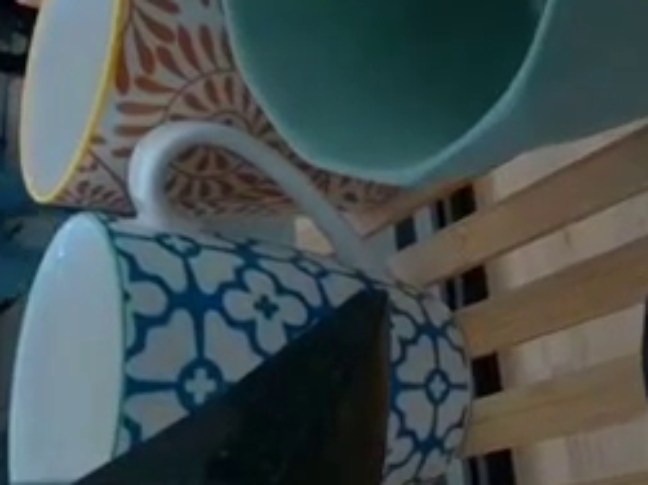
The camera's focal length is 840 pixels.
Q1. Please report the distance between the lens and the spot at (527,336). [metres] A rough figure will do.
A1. I'd say 0.23 metres.

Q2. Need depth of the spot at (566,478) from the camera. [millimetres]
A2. The depth is 213 millimetres.

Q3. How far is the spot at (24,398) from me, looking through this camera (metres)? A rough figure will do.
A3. I'd say 0.23 metres.

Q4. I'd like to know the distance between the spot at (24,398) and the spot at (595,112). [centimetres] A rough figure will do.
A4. approx 16 centimetres

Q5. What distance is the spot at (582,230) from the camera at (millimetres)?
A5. 217 millimetres or so.

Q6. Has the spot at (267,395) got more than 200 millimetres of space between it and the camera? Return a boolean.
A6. False

